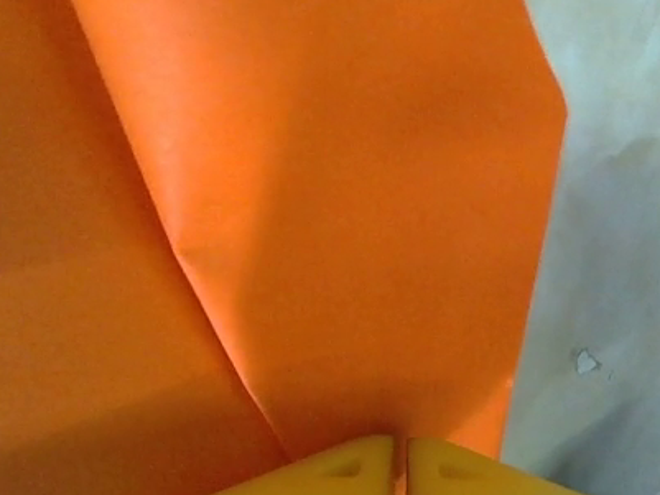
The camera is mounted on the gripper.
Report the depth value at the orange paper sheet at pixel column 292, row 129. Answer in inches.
Around 2.9 in
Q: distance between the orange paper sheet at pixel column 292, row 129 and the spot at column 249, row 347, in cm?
Around 2.6 cm
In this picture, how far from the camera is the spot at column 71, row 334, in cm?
Around 6.8 cm
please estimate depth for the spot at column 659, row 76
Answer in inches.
Around 5.2 in
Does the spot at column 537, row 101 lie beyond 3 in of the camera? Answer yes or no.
Yes
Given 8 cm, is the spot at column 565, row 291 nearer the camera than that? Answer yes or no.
No
